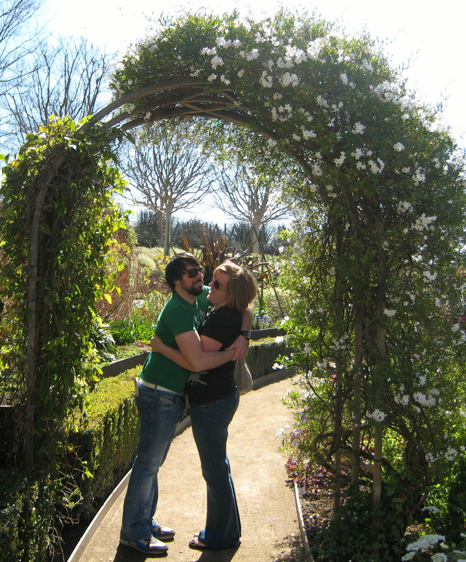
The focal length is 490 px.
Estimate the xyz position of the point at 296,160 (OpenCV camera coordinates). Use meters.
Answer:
(0.42, -0.80, 3.25)

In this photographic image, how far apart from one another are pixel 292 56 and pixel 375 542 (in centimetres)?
281

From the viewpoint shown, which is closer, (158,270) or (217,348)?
(217,348)

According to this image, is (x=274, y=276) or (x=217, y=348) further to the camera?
(x=274, y=276)

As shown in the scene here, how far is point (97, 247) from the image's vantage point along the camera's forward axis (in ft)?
10.5

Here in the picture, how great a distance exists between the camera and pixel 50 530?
289 centimetres

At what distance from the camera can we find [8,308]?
3.10 m

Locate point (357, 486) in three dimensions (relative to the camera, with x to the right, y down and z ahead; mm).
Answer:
(755, 1240, 2977)

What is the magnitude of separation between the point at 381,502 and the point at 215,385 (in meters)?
1.17

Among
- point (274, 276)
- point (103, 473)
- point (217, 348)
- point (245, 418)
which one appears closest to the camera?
point (217, 348)

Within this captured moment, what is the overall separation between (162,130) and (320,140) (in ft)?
5.17

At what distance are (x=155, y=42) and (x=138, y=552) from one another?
3.19 metres

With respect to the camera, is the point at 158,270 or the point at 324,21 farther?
the point at 158,270

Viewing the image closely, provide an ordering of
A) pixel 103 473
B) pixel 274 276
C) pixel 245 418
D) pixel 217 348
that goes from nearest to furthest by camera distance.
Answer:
pixel 217 348 → pixel 103 473 → pixel 245 418 → pixel 274 276

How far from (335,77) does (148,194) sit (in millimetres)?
19424

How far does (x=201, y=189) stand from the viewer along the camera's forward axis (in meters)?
22.6

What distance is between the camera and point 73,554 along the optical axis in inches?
108

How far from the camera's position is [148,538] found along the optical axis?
9.47 feet

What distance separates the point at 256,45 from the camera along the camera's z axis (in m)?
3.07

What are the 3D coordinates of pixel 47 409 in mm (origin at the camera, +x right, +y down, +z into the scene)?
(-1145, 791, 3033)

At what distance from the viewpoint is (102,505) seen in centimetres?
361

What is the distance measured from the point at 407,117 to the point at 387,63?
413 mm

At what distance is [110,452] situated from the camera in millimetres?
3643
